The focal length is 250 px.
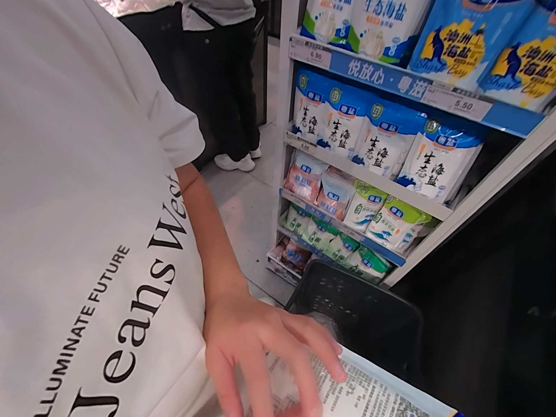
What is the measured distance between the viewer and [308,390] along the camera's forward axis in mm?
181

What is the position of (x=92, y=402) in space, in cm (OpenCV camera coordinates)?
(-10.6, 11.0, 14.2)

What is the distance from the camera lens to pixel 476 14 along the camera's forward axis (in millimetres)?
359

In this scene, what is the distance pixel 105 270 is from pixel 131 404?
9.2cm

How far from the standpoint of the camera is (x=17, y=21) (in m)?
0.141

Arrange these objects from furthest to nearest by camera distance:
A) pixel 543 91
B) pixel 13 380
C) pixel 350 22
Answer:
pixel 350 22, pixel 543 91, pixel 13 380

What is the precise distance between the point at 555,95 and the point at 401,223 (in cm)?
39.9

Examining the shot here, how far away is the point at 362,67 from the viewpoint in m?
0.481

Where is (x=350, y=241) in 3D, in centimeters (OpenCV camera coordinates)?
(27.6, 12.6, 95.5)

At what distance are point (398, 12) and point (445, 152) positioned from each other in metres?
0.289

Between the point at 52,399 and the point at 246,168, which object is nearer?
the point at 52,399

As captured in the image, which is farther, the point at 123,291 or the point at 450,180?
the point at 450,180

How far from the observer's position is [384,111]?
53.8 centimetres

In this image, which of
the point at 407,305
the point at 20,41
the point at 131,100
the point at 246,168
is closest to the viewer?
the point at 20,41

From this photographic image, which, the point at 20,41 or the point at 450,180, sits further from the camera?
the point at 450,180

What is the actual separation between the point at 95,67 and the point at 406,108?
528 mm

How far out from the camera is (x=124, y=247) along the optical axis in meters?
0.166

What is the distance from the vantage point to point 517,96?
15.35 inches

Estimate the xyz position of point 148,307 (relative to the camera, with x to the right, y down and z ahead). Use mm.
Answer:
(-93, 71, 180)

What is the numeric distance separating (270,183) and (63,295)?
5.169 ft

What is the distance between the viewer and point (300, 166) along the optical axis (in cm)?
81.9

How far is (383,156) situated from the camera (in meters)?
0.583

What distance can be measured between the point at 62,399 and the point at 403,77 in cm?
57.3
